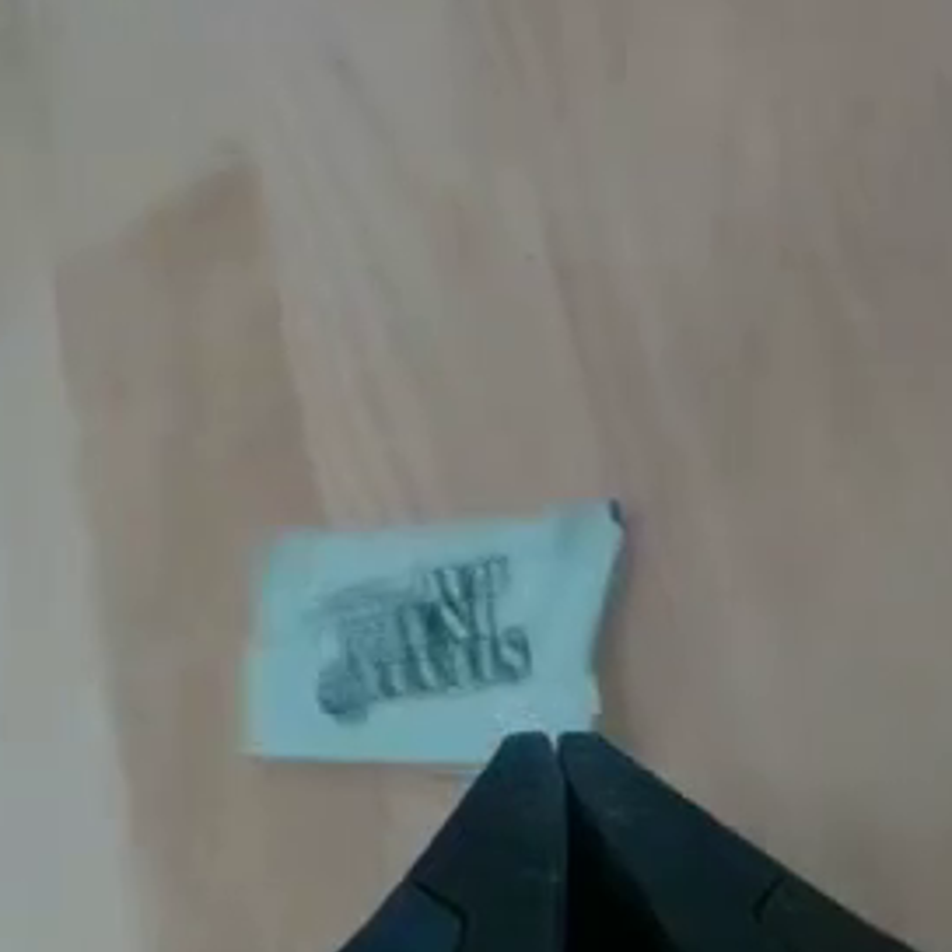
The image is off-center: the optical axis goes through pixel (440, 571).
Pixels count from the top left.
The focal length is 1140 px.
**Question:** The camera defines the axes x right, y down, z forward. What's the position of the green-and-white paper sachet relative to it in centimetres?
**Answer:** (-0.2, 0.8, 16.0)

